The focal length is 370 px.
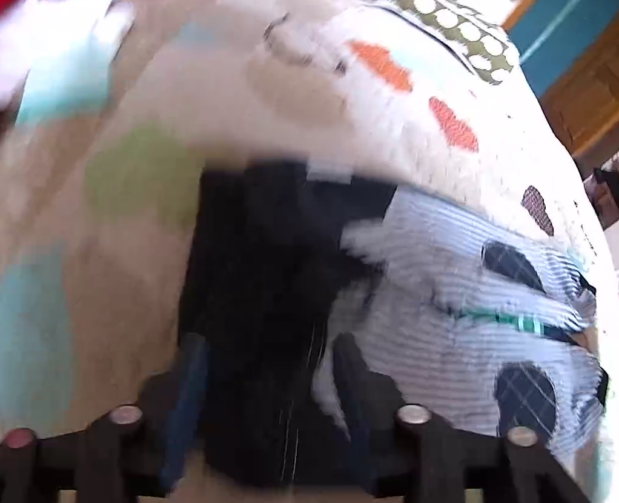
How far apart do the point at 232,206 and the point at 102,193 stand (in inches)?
3.11

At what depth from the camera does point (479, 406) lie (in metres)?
0.238

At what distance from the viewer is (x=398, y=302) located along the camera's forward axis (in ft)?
0.777

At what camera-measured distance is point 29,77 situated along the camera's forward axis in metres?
0.196

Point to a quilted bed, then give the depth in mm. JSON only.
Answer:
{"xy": [43, 323], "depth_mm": 142}

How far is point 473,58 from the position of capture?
587mm

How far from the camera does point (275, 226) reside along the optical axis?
8.43 inches

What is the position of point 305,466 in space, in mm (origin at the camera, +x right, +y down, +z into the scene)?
(0, 113, 173)

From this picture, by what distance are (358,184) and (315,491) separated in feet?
0.691

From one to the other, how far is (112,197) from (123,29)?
163 millimetres

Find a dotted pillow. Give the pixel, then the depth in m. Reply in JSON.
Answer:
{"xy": [425, 14], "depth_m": 0.552}

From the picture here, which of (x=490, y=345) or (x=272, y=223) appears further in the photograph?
(x=490, y=345)

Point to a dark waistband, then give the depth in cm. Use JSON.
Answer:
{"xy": [261, 293], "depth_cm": 19.5}

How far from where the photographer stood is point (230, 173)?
0.764ft

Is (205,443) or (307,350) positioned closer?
(205,443)

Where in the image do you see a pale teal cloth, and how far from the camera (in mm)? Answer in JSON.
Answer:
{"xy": [68, 80], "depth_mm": 204}

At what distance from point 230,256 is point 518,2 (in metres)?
2.948

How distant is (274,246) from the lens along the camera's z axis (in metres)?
0.208

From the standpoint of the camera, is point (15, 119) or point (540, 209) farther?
point (540, 209)

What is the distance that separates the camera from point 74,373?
0.141 m

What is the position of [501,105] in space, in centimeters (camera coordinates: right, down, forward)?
(36.6, -26.7, 59.1)
